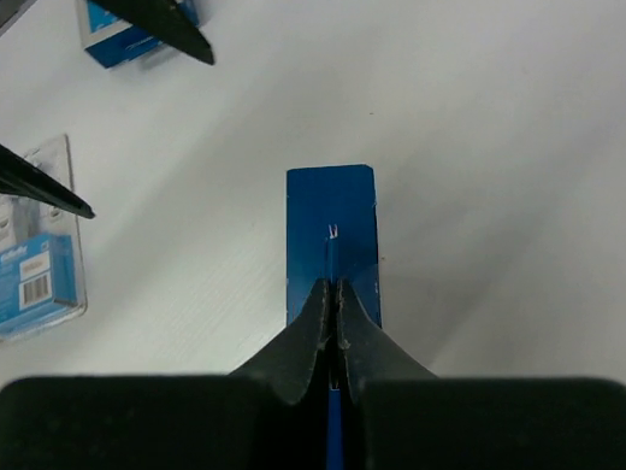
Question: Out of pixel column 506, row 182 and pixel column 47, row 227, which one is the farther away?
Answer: pixel column 47, row 227

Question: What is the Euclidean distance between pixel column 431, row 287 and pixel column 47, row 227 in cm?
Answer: 36.8 cm

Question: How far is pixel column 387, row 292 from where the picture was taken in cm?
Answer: 34.7 cm

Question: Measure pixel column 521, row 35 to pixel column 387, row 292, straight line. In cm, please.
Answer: 23.6 cm

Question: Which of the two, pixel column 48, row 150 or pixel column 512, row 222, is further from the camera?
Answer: pixel column 48, row 150

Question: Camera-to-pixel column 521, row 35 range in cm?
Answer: 36.9 cm

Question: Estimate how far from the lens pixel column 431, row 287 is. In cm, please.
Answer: 33.8 cm

